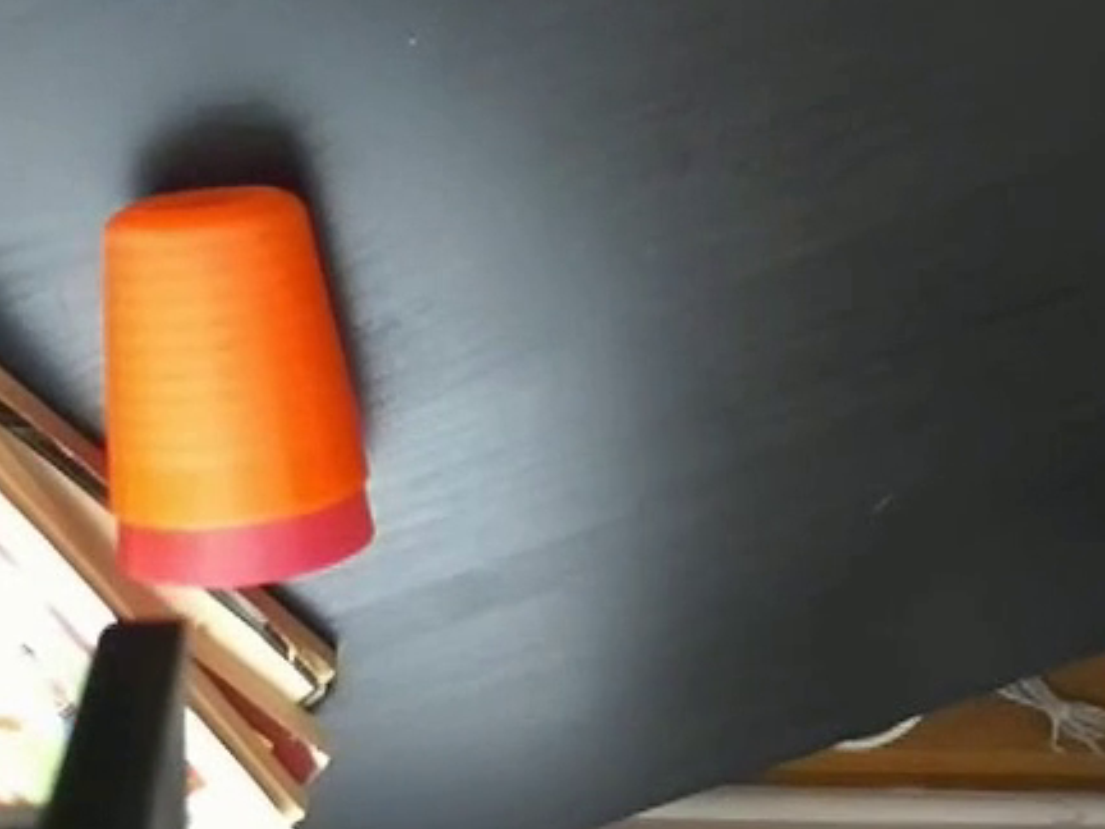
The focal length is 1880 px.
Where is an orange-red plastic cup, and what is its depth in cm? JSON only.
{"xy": [234, 438], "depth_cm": 50.8}
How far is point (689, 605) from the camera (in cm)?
60.9
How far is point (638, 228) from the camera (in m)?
0.56
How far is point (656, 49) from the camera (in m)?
0.54
